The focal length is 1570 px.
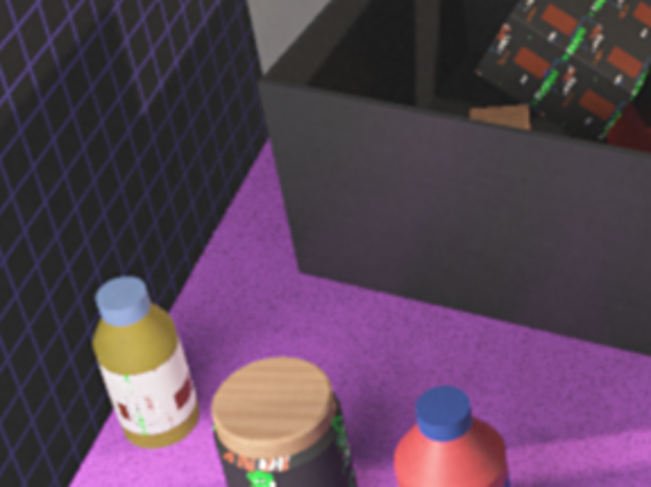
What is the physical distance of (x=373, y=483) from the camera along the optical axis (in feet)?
3.249

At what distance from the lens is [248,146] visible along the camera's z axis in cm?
175.2

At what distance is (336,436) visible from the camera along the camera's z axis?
909 mm

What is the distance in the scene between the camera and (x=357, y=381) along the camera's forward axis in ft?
3.477

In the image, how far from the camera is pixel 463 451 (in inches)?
33.42

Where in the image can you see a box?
[595, 14]

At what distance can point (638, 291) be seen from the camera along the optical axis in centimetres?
99.9

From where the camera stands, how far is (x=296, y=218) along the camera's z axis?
1.114m

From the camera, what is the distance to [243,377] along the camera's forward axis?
0.927m
